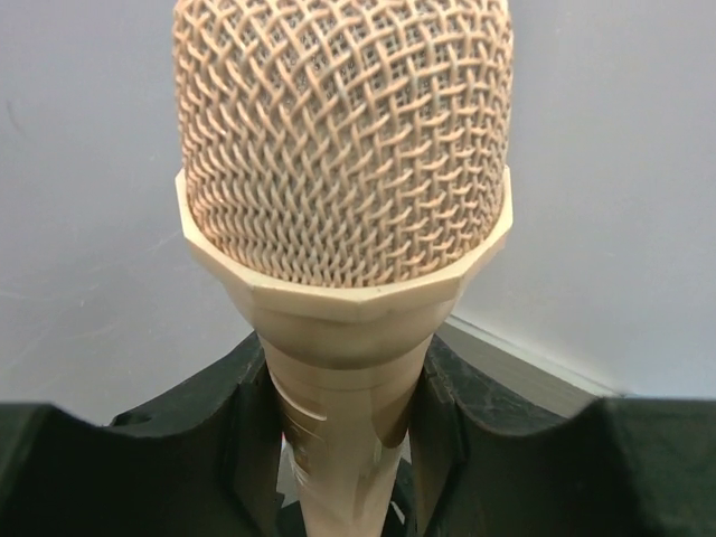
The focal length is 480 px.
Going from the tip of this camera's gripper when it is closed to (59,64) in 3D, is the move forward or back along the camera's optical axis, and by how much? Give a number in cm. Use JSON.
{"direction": "forward", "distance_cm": 4.7}

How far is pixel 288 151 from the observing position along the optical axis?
0.202 feet

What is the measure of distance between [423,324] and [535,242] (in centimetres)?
54.4

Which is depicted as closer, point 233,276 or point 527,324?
point 233,276

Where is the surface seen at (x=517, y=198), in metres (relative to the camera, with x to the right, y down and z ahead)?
(0.184, -0.081, 0.560)

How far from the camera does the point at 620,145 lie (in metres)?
0.474

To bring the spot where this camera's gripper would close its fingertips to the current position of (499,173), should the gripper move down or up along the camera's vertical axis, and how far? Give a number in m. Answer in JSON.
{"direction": "up", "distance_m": 0.033}

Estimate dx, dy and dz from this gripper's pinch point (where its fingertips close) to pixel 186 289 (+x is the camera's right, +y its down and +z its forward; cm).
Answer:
(-12.6, -0.3, 21.5)

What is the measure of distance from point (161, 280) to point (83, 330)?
0.062m

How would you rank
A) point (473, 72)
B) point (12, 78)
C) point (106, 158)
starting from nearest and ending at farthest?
point (473, 72), point (12, 78), point (106, 158)

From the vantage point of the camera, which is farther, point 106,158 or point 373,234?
point 106,158

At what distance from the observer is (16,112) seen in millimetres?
189

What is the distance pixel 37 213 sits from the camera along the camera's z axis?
21.9 cm

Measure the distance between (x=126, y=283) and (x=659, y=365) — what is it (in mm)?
614

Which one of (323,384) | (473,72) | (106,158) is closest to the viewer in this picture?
(473,72)

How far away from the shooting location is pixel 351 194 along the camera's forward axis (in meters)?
0.063

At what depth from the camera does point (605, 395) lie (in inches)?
25.55

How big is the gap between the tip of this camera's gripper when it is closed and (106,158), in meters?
0.169

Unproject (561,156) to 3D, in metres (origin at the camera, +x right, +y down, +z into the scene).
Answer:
(0.212, -0.118, 0.507)

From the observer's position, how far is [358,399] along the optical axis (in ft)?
0.302

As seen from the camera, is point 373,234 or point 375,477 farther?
point 375,477

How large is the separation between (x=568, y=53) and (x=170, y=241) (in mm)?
389

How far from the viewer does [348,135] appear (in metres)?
0.060

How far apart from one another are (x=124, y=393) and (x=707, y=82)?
1.756 ft

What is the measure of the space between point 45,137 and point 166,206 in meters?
0.097

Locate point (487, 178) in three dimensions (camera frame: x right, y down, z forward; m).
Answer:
(0.019, -0.013, 0.073)

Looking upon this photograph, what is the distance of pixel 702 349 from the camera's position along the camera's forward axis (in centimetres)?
56.3
